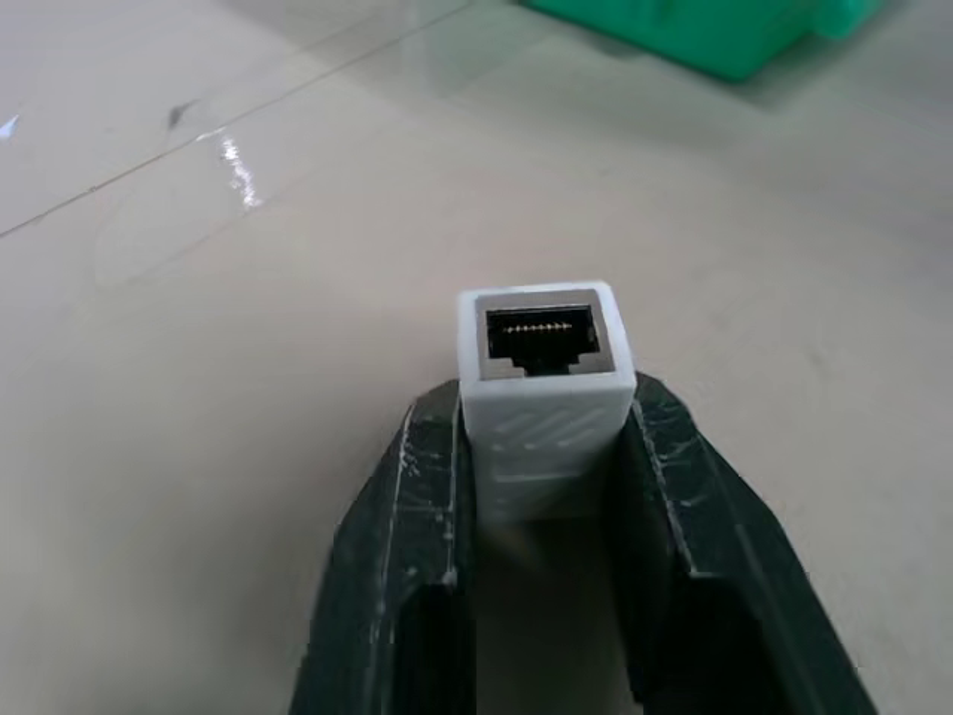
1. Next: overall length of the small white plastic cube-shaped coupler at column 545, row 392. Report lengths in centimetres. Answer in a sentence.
The estimated length of the small white plastic cube-shaped coupler at column 545, row 392 is 3.4 cm.
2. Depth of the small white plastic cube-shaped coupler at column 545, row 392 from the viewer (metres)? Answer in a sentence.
The small white plastic cube-shaped coupler at column 545, row 392 is at a depth of 0.069 m.
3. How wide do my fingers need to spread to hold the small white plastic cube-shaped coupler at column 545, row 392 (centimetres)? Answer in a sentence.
The small white plastic cube-shaped coupler at column 545, row 392 is roughly 2.0 cm across.
